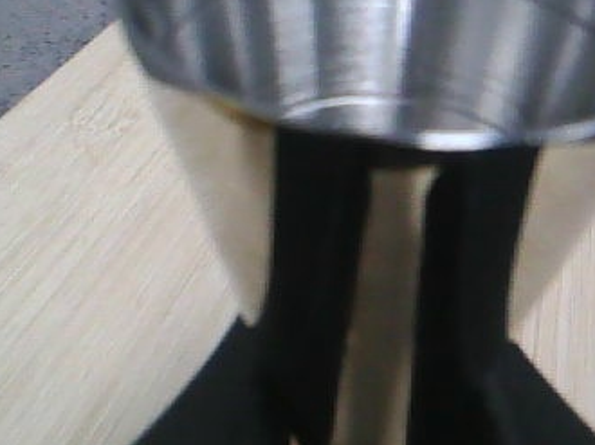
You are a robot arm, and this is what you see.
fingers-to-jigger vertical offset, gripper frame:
Up 4 cm.
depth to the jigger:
10 cm.
